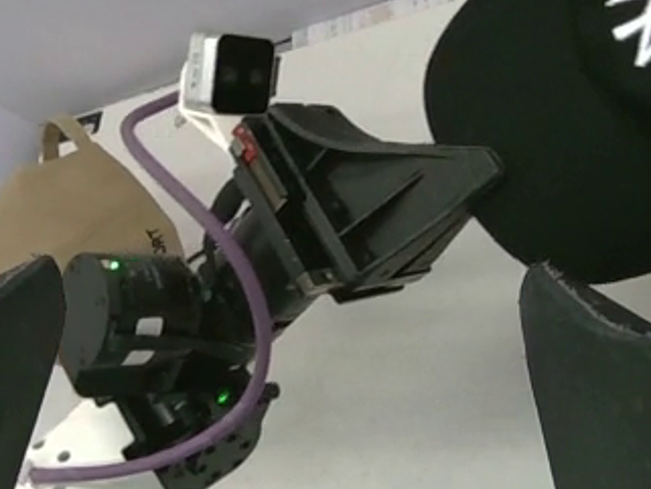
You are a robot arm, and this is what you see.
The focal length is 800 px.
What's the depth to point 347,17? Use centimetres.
86.1 cm
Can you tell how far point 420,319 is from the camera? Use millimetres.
669 mm
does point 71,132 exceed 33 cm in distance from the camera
yes
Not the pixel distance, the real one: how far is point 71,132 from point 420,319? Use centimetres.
33.1 cm
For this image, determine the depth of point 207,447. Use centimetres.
41.9 cm
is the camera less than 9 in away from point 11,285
yes
